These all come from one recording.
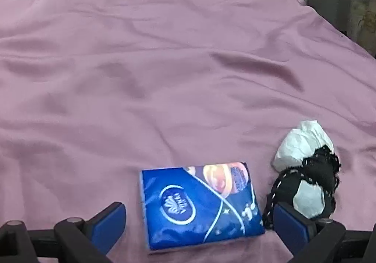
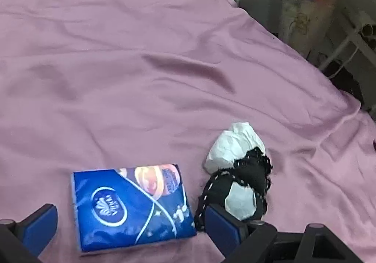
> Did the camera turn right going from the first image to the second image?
yes
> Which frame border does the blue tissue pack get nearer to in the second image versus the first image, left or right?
left
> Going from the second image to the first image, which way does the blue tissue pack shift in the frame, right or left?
right
